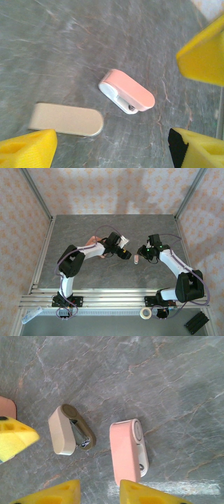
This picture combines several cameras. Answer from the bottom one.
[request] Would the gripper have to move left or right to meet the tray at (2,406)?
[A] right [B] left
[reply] [B] left
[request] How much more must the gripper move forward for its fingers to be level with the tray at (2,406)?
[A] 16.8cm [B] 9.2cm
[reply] [A] 16.8cm
